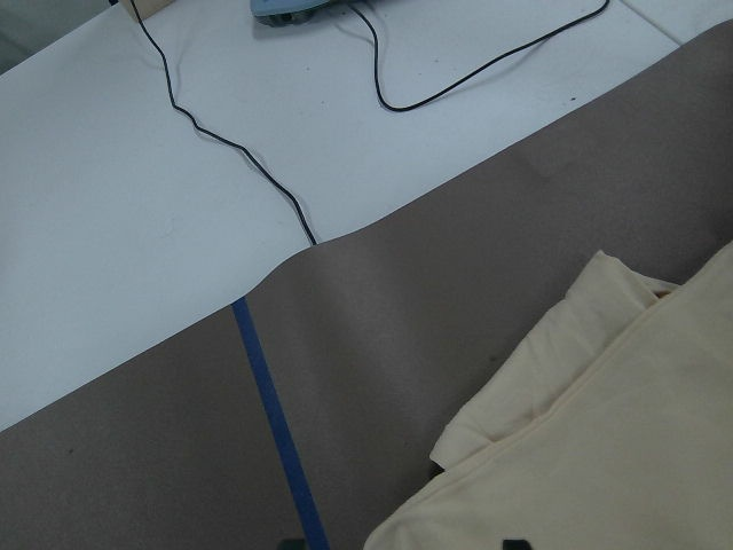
The point at x=273, y=329 lies at roughly 0.326 m from the camera.
From the point at x=273, y=329 to the point at x=435, y=352 it is 0.102 m.
In camera coordinates, the point at x=127, y=245 has a depth of 0.554 m.
